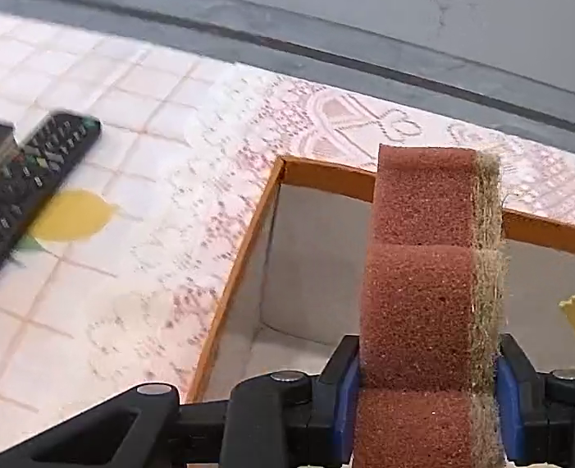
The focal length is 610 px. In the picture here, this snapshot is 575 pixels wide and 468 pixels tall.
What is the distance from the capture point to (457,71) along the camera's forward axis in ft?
5.112

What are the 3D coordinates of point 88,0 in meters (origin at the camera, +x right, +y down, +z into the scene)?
(-0.584, -0.626, 1.569)

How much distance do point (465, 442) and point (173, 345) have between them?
0.732ft

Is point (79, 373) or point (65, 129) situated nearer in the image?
point (79, 373)

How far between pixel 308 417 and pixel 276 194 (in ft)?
0.559

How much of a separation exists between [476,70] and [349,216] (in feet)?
4.837

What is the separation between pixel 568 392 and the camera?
96 millimetres

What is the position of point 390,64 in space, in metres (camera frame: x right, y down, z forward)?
(0.257, -0.435, 1.524)

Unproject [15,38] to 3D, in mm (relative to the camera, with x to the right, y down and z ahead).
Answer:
(-272, -179, 533)

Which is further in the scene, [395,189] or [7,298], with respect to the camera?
[7,298]

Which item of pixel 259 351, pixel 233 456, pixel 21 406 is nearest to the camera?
pixel 233 456

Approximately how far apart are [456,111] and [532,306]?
1.192 meters

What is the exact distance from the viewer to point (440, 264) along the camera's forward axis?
0.412 ft

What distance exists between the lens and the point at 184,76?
515 mm

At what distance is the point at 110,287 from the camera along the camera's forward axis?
338 millimetres

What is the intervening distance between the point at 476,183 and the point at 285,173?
5.31 inches

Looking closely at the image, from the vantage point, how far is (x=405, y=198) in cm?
13.6

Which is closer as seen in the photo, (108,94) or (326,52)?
(108,94)

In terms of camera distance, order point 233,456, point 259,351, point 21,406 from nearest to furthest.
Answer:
1. point 233,456
2. point 21,406
3. point 259,351

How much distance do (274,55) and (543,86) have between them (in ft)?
2.517

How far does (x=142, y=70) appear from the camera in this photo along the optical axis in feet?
1.685

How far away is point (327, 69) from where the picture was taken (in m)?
1.445

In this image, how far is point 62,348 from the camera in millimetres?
303
